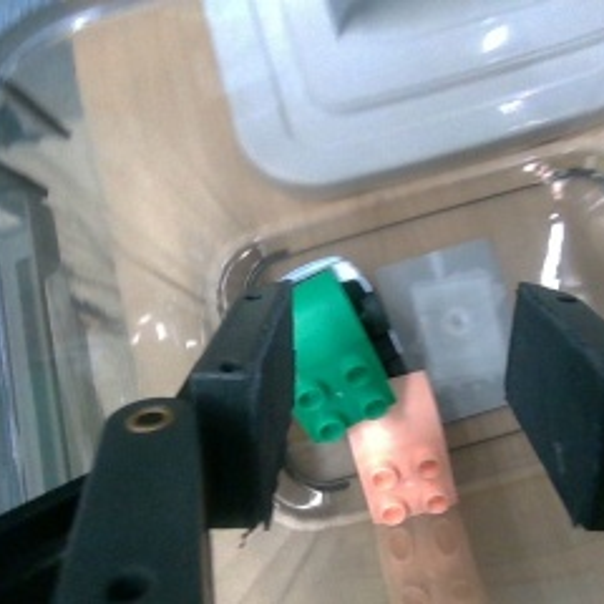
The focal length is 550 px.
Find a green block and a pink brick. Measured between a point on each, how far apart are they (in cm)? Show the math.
Green block: at (343, 396), depth: about 18.0 cm
Pink brick: at (396, 441), depth: about 19.1 cm
Gap in the image plane: about 2.6 cm
Depth gap = 19.1 - 18.0 = 1.1 cm
Total distance = sqrt(gap in the image plane^2 + depth gap^2) = sqrt(2.6^2 + 1.1^2) = 2.8 cm
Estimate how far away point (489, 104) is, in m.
0.249
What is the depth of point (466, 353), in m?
0.227
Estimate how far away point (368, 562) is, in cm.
21.4
